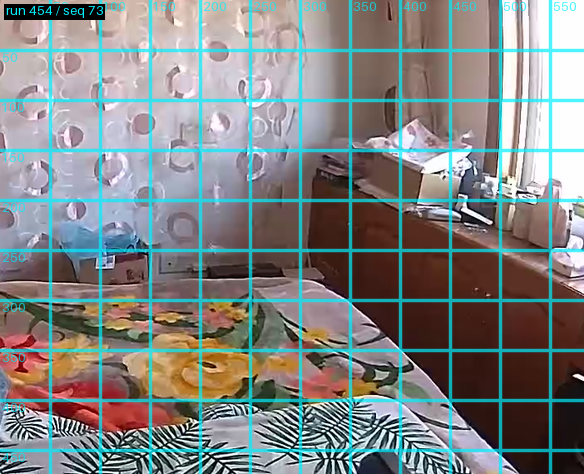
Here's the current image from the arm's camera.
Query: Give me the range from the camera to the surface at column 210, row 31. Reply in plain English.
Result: 2.07 metres, roughly.
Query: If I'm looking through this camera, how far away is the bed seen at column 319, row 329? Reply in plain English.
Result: The depth is 1.39 metres.
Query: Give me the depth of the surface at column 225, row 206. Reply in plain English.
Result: 2.27 metres from the camera.
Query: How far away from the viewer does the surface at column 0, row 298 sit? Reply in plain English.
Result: It's 1.24 metres away.
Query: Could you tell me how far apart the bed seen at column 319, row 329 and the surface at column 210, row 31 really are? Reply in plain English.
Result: Approximately 1.37 metres.
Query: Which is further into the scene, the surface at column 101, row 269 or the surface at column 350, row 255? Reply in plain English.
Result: The surface at column 350, row 255, by depth.
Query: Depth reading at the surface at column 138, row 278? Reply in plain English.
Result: It's 1.90 metres away.
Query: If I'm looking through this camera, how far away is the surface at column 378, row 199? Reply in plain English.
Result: The camera is 2.07 metres from the surface at column 378, row 199.
